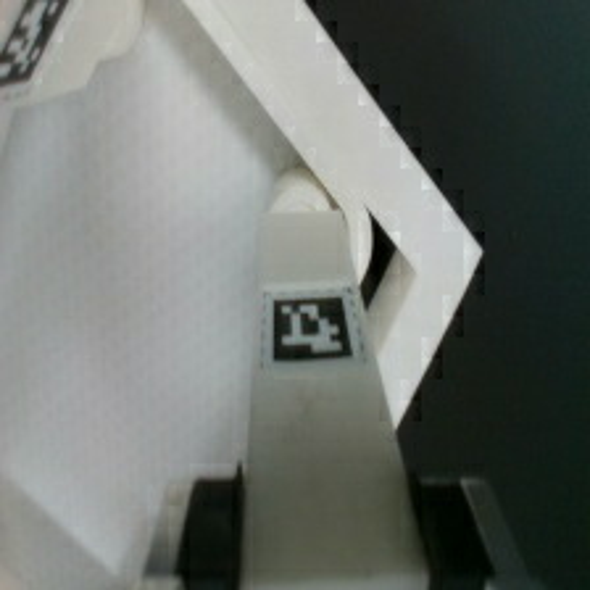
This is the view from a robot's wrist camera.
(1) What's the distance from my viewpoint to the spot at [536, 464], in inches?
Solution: 9.0 in
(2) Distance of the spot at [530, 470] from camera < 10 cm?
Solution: no
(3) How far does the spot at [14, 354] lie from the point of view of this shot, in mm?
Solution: 210 mm
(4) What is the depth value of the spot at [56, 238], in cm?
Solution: 20.0 cm
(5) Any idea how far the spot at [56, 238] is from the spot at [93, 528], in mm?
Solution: 92 mm
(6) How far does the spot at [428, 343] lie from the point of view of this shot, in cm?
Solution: 18.5 cm
